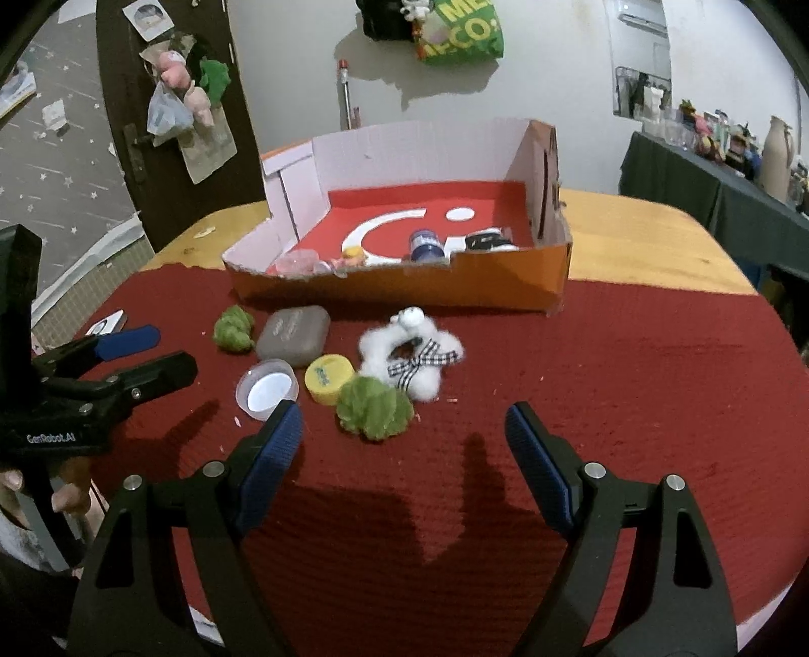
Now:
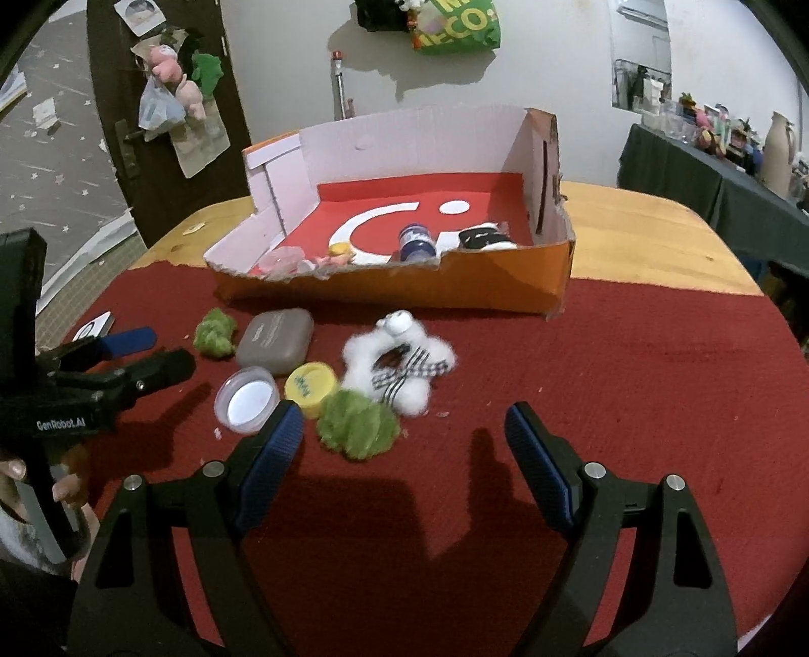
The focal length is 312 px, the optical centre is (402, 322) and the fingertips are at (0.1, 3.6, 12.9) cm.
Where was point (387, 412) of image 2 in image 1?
[402, 396]
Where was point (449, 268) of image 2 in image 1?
[458, 267]
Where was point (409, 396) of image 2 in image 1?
[422, 383]
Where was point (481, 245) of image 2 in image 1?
[486, 247]
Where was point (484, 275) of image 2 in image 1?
[489, 274]
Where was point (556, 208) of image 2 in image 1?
[556, 214]
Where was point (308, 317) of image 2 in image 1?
[325, 313]
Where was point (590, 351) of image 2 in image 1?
[588, 346]
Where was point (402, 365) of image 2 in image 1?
[415, 355]
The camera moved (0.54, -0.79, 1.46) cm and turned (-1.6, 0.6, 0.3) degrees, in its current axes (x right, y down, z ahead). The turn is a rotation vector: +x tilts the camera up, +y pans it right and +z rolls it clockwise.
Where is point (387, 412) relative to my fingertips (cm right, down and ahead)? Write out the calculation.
Same point in image 1: (402, 396)
Lens distortion: small
With the camera's turn undone = (402, 396) rotated by (1.6, -0.6, -0.3) degrees = (399, 387)
Disparity in y = 387 - 412 = -25 px
Pixels from centre = 387 - 322 = 65 px
Depth = (focal length * move down - pixels from centre * move ahead) / disparity = (312 * (-0.79) - 65 * 1.46) / (-25) = (-246.48 - 94.9) / (-25) = -341.38 / (-25) = 13.7 cm
Right of the camera = (x - centre x) * depth / focal length = (387 - 402) * 13.7 / 312 = -0.7 cm
Down from the camera = (y - centre y) * depth / focal length = (412 - 322) * 13.7 / 312 = 4.0 cm
Offset = (right, down, depth) - fingertips = (-0.7, 4.0, 13.7) - (0.1, 3.6, 12.9) = (-0.8, 0.4, 0.8) cm
Between the fingers? maybe
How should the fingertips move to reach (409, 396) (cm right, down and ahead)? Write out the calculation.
Same point in image 1: (422, 383)
Lens distortion: small
With the camera's turn undone = (422, 383) rotated by (1.6, -0.6, -0.3) degrees = (419, 374)
Disparity in y = 374 - 396 = -22 px
Pixels from centre = 374 - 322 = 52 px
Depth = (focal length * move down - pixels from centre * move ahead) / disparity = (312 * (-0.79) - 52 * 1.46) / (-22) = (-246.48 - 75.92) / (-22) = -322.4 / (-22) = 14.7 cm
Right of the camera = (x - centre x) * depth / focal length = (409 - 402) * 14.7 / 312 = 0.3 cm
Down from the camera = (y - centre y) * depth / focal length = (396 - 322) * 14.7 / 312 = 3.5 cm
Offset = (right, down, depth) - fingertips = (0.3, 3.5, 14.7) - (0.1, 3.6, 12.9) = (0.2, -0.1, 1.8) cm
Between the fingers? no
